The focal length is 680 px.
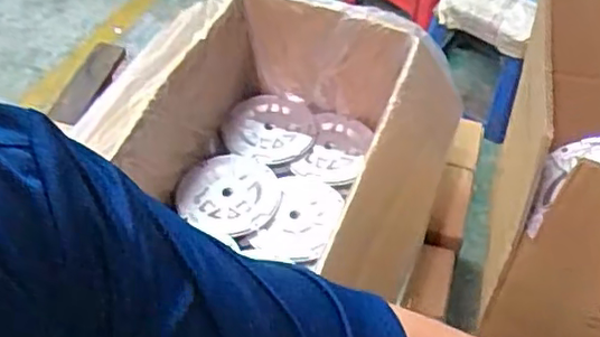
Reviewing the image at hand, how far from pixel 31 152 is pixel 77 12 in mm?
1967

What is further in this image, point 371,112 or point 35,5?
point 35,5

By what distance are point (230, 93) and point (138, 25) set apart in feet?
3.569

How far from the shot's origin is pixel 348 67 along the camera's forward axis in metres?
0.960

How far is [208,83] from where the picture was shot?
1.052 meters

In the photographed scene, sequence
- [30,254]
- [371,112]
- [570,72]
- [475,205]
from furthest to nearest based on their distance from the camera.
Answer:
1. [475,205]
2. [371,112]
3. [570,72]
4. [30,254]

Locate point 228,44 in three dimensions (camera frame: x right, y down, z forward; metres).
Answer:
(-0.102, -0.178, 0.992)

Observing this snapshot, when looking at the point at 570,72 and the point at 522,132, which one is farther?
the point at 522,132

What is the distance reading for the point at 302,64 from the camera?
38.77 inches

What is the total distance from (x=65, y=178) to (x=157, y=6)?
2040 millimetres

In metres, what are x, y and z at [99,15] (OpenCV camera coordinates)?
(-0.652, -0.496, 2.260)

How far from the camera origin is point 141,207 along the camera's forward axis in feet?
0.896

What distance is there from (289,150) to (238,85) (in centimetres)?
14.6

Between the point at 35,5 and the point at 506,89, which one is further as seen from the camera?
the point at 35,5

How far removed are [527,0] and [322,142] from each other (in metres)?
0.937

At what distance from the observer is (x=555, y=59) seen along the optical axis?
751mm

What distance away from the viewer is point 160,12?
6.947 feet

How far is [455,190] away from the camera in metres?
0.982

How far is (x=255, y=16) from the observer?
94.0cm

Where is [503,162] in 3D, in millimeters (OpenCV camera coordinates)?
(535, -14, 1789)

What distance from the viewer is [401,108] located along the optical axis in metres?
0.818

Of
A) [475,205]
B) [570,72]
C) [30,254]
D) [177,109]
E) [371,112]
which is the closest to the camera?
[30,254]

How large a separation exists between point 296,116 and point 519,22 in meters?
0.902
